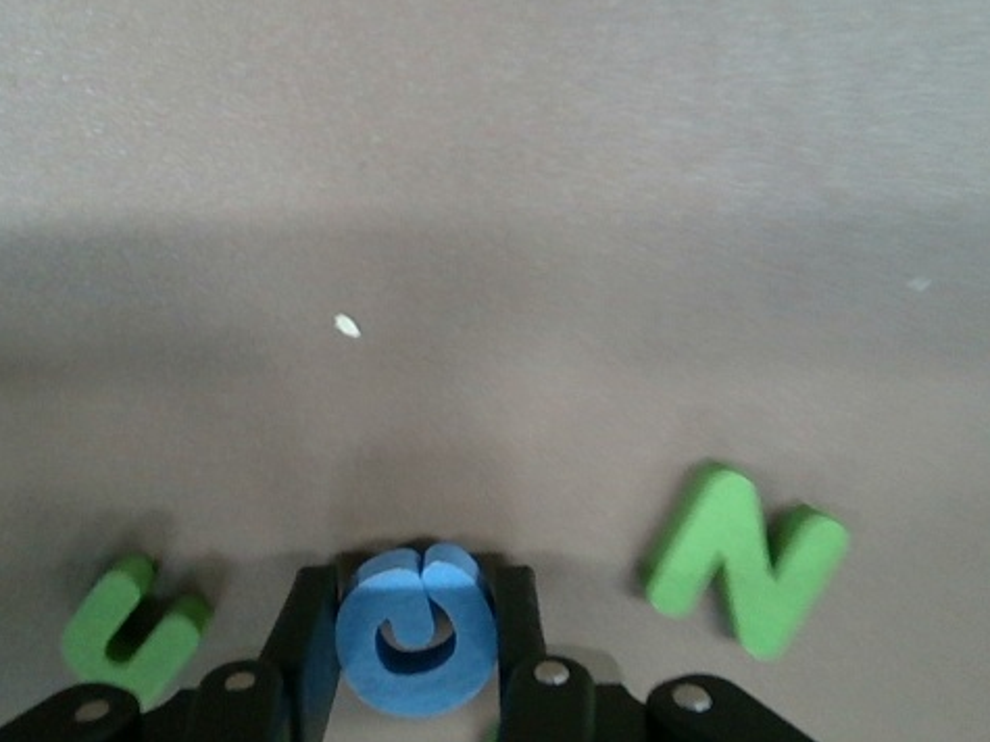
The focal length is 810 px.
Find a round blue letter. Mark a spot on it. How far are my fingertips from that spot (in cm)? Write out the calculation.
Where the fingertips would meet: pixel (414, 609), depth ≈ 16.4 cm
Round blue letter: pixel (424, 690), depth ≈ 14.7 cm
Ahead = object depth - fingertip depth = 14.7 - 16.4 = -1.7 cm
Right of the fingertips ≈ 0.3 cm
Down from the fingertips ≈ 0.9 cm
Total distance = √(ahead² + right² + down²) = √((-1.7)² + 0.3² + 0.9²) = 1.9 cm
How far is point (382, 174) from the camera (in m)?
0.151
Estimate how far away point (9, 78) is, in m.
0.149
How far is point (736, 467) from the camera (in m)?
0.159
